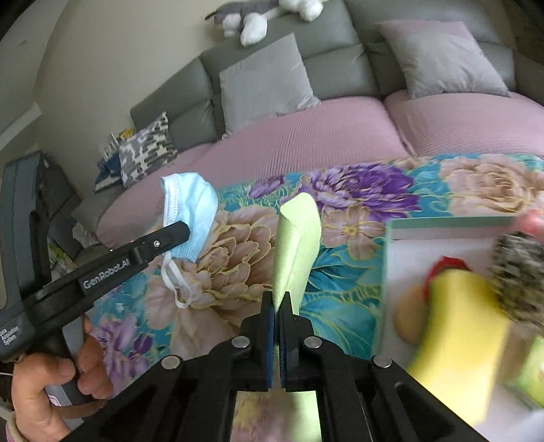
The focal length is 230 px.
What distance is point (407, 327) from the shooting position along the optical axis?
0.141 metres

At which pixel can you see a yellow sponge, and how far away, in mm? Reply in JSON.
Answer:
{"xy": [455, 331], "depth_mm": 85}

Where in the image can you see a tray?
[391, 258]

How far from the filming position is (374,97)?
733 millimetres

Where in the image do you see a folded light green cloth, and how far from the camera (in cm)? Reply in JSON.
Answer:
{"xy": [298, 236], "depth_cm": 11.9}

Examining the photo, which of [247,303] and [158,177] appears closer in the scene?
[247,303]

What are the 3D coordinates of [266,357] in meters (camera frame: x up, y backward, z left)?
(-0.048, -0.070, 0.002)

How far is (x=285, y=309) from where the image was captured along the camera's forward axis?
0.100 metres

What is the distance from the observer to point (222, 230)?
0.369 m

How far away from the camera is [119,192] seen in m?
1.198

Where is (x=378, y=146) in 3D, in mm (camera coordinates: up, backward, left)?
(156, -407, -215)

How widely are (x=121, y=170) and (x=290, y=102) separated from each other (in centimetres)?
103.8

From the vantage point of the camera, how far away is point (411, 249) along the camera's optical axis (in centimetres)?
19.9

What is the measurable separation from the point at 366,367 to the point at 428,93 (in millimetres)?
762

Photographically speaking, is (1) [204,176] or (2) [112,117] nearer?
(1) [204,176]

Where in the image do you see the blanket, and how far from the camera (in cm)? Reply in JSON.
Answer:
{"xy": [378, 189], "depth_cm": 29.1}

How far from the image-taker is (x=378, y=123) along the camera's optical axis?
486 mm

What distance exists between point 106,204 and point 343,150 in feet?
4.607

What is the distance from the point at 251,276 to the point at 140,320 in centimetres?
21.0

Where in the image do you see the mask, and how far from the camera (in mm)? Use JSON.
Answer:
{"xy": [192, 207], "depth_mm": 191}

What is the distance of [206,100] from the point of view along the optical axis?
1.079 metres

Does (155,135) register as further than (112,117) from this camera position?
No
